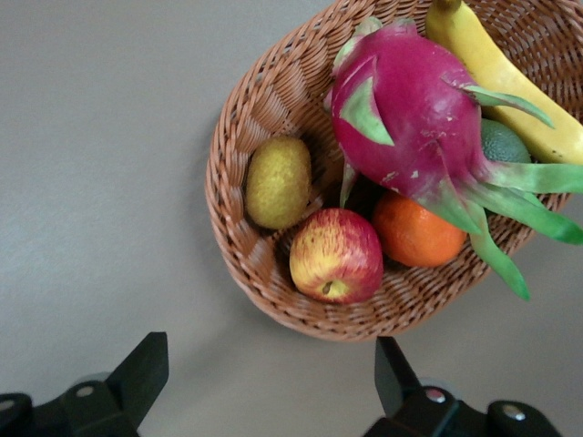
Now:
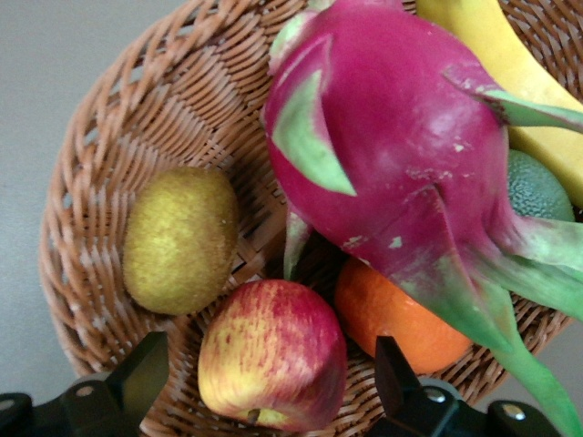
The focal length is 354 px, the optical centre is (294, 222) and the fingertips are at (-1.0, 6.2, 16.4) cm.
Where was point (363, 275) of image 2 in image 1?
[391, 204]
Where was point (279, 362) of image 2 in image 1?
[346, 249]
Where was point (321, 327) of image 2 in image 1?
[368, 233]
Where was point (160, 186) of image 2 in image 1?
[272, 147]
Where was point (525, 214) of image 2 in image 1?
[494, 160]
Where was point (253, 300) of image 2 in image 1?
[325, 218]
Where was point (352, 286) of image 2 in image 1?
[384, 212]
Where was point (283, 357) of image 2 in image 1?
[348, 247]
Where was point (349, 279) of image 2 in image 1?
[381, 209]
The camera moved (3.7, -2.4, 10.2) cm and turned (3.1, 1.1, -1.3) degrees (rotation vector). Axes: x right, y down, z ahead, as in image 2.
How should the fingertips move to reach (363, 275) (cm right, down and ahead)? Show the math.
In image 1: (391, 204)
Lens distortion: small
Corrected for the turn = (391, 204) rotated by (-3.1, -1.1, 1.3) degrees = (384, 225)
Disparity in y = 225 - 275 = -50 px
Pixels from centre = 225 - 222 = 3 px
Depth = (focal length * move down - pixels from centre * move ahead) / disparity = (354 * (-2.4) - 3 * 10.2) / (-50) = (-849.6 - 30.6) / (-50) = -880.2 / (-50) = 17.6 cm
Right of the camera = (x - centre x) * depth / focal length = (363 - 294) * 17.6 / 354 = 3.4 cm
Down from the camera = (y - centre y) * depth / focal length = (275 - 222) * 17.6 / 354 = 2.6 cm
From the fingertips = (right, down, depth) - fingertips = (3.4, 2.6, 17.6) - (-1.0, 6.2, 16.4) = (4.4, -3.6, 1.2) cm
Between the fingers? no
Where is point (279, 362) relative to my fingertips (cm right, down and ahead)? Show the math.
In image 1: (346, 249)
Lens distortion: small
Corrected for the turn = (346, 249) rotated by (-3.1, -1.1, 1.3) degrees = (339, 269)
Disparity in y = 269 - 362 = -93 px
Pixels from centre = 269 - 222 = 47 px
Depth = (focal length * move down - pixels from centre * move ahead) / disparity = (354 * (-2.4) - 47 * 10.2) / (-93) = (-849.6 - 479.4) / (-93) = -1329 / (-93) = 14.3 cm
Right of the camera = (x - centre x) * depth / focal length = (279 - 294) * 14.3 / 354 = -0.6 cm
Down from the camera = (y - centre y) * depth / focal length = (362 - 222) * 14.3 / 354 = 5.7 cm
From the fingertips = (right, down, depth) - fingertips = (-0.6, 5.7, 14.3) - (-1.0, 6.2, 16.4) = (0.4, -0.5, -2.1) cm
Between the fingers? yes
